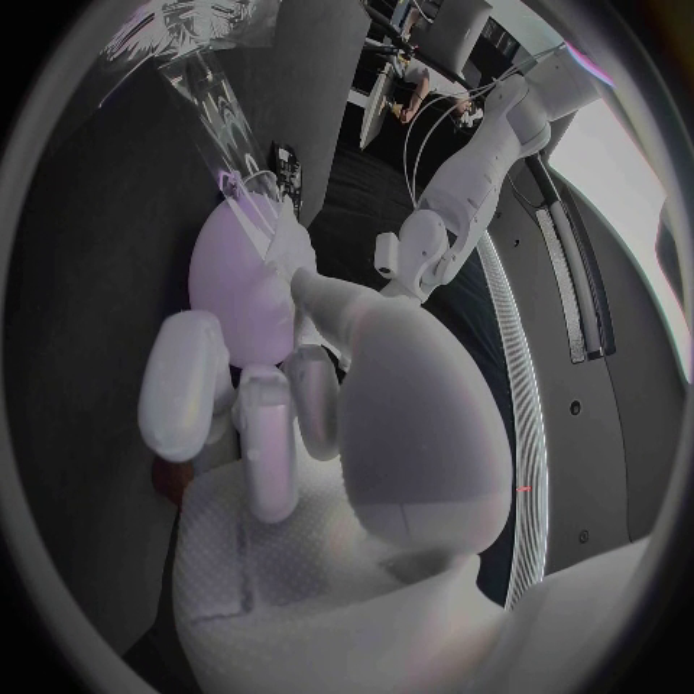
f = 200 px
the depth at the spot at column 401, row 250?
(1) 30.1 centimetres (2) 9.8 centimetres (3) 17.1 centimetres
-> 1
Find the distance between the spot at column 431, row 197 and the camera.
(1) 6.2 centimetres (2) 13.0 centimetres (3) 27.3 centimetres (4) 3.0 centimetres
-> 3
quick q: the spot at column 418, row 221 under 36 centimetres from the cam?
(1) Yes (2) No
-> 1
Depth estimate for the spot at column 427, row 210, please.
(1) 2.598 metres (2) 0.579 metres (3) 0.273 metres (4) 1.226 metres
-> 3
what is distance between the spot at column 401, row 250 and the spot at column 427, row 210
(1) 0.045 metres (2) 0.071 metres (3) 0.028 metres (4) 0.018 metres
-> 2
